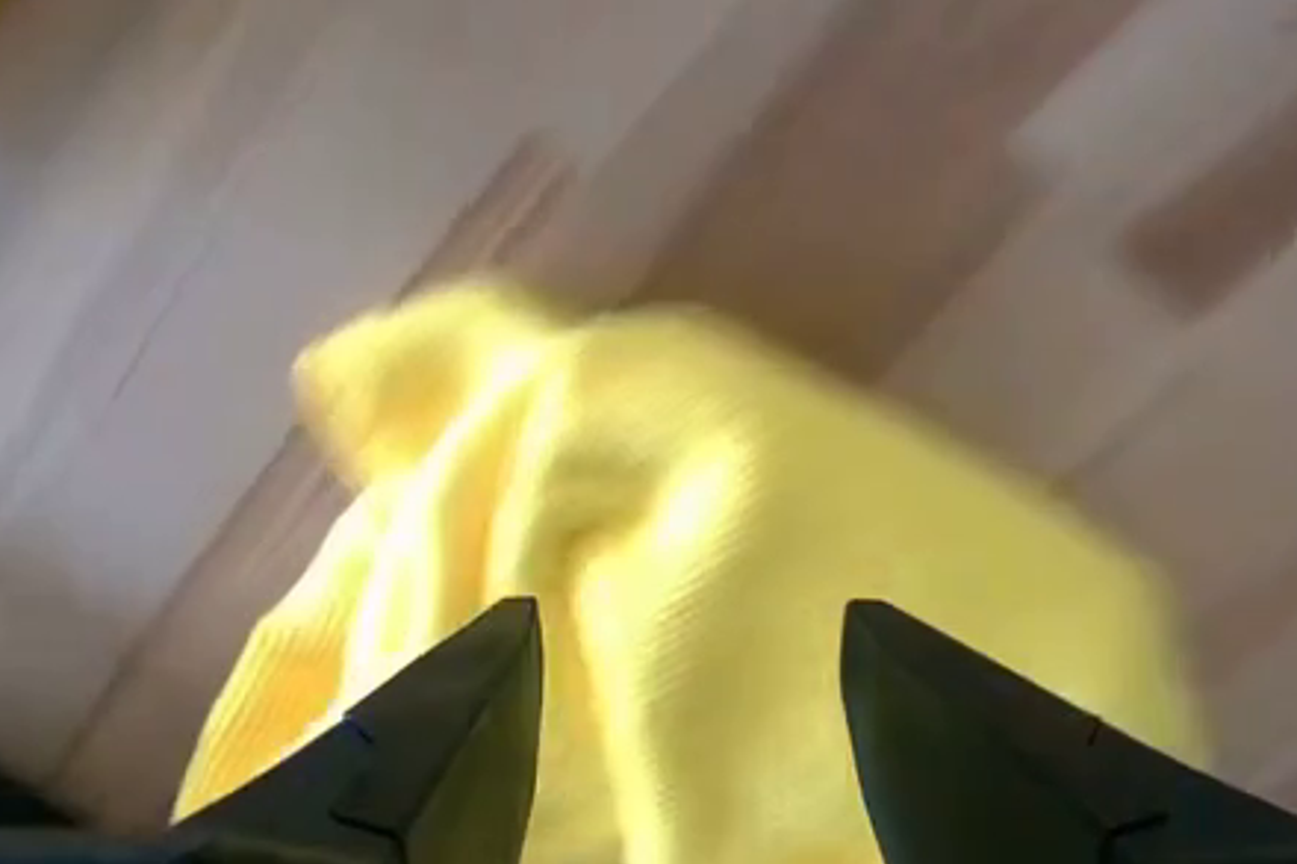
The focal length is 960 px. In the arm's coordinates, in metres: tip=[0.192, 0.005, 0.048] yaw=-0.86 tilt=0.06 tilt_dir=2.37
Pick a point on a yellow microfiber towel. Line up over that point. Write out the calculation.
Yellow microfiber towel: at (614, 464)
Where the gripper would land: (700, 546)
Error right in the image ≈ -0.013 m
Error up in the image ≈ 0.010 m
Image right, in the arm's axes = (cos(yaw), sin(yaw)) = (cos(-0.86), sin(-0.86)) = (0.652, -0.758)
Image up, in the arm's axes = (-sin(yaw), cos(yaw)) = (0.758, 0.652)
Move = error right * image right + error up * image up = -0.013 * (0.652, -0.758) + 0.010 * (0.758, 0.652) = (-0.001, 0.016) m
New position = tip + move = (0.192, 0.005) + (-0.001, 0.016) = (0.191, 0.021) m
Distance to move = sqrt((-0.001)^2 + 0.016^2) = 0.016 m
Lined up already (within 0.02 m)? 0.016 < 0.02, so yes
